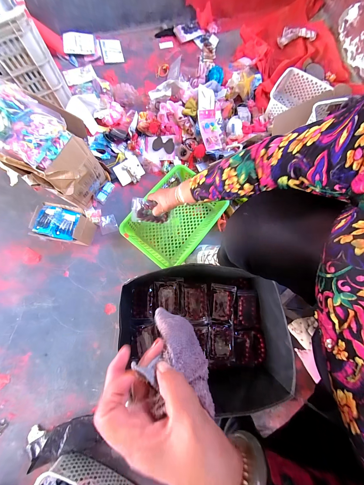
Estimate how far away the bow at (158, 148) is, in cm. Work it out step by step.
Edges: (145, 148), (175, 148)
Actual span ~ 11.4 cm
Span in the image = 175 - 145 = 30 px
Focal length ~ 190 px
Distance from the camera = focal length * actual span / span in the image = 190 * 11.4 / 30 = 72.2 cm
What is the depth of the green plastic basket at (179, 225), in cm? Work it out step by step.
Edges: (194, 172), (132, 244)
Actual span ~ 33.2 cm
Span in the image = sqrt((194 - 132)**2 + (244 - 172)**2) = 95 px
Distance from the camera = focal length * actual span / span in the image = 190 * 33.2 / 95 = 66.4 cm
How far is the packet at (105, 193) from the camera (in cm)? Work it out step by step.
Edges: (111, 182), (97, 201)
Actual span ~ 8.8 cm
Span in the image = sqrt((111 - 97)**2 + (201 - 182)**2) = 24 px
Distance from the camera = focal length * actual span / span in the image = 190 * 8.8 / 24 = 69.7 cm
